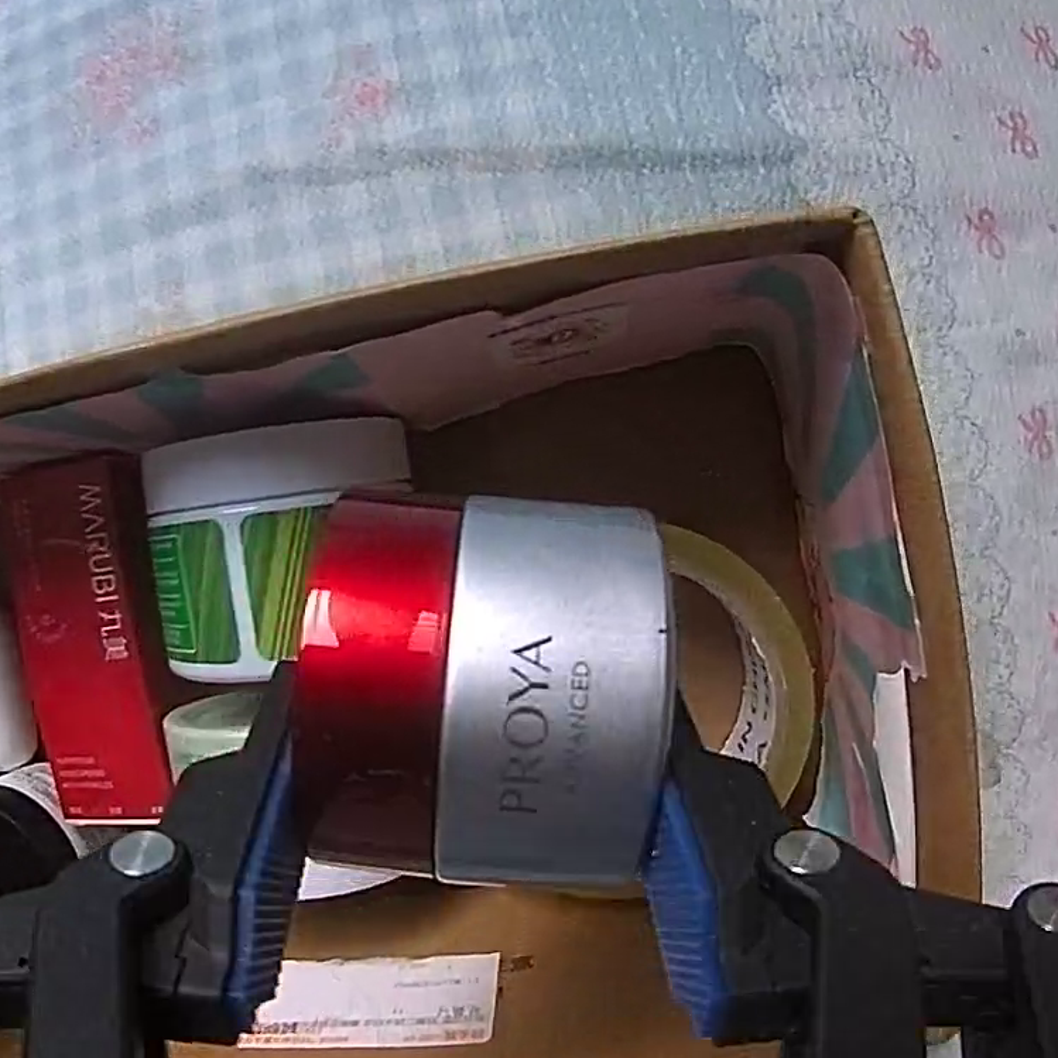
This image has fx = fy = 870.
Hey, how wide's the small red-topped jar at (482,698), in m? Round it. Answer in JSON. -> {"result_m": 0.04}
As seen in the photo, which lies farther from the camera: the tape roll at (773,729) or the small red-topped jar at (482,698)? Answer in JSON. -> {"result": "tape roll"}
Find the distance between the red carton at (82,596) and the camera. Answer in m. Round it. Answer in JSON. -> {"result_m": 0.22}
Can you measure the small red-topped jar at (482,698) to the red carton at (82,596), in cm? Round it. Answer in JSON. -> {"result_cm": 16}
